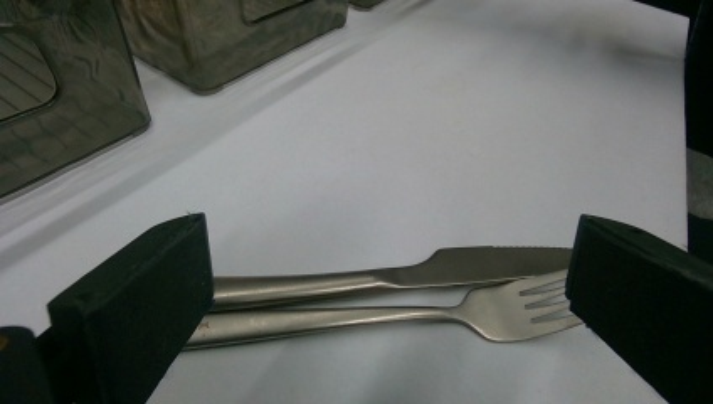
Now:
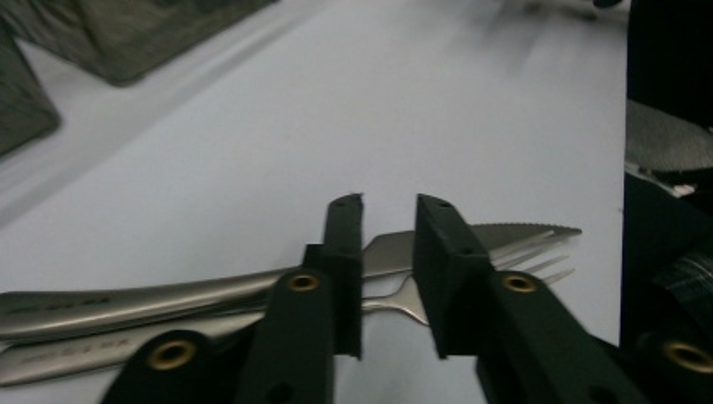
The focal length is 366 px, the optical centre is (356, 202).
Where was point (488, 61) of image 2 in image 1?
[543, 91]
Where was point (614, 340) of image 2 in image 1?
hidden
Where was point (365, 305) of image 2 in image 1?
[428, 314]
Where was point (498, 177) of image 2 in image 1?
[557, 202]
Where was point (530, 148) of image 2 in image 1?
[588, 177]
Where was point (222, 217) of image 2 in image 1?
[292, 219]
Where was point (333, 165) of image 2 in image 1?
[395, 179]
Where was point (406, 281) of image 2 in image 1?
[468, 295]
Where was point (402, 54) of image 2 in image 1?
[459, 80]
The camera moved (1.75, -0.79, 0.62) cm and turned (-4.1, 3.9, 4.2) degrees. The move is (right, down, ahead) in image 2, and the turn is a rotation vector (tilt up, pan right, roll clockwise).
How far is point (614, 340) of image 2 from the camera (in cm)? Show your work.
In image 1: hidden, so can't triangulate
Depth by eye ~ 14.4 cm
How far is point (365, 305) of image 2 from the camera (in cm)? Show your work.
In image 1: (428, 314)
Lens distortion: small
Corrected for the turn = (428, 314) rotated by (4.1, -3.9, -4.2) degrees = (408, 280)
Disparity in x = 408 - 365 = 43 px
Pixels from centre = 408 - 356 = 52 px
Depth = (focal length * move right - pixels from centre * move ahead) / disparity = (366 * 1.75 - 52 * 0.62) / 43 = (640.5 - 32.24) / 43 = 608.26 / 43 = 14.1 cm
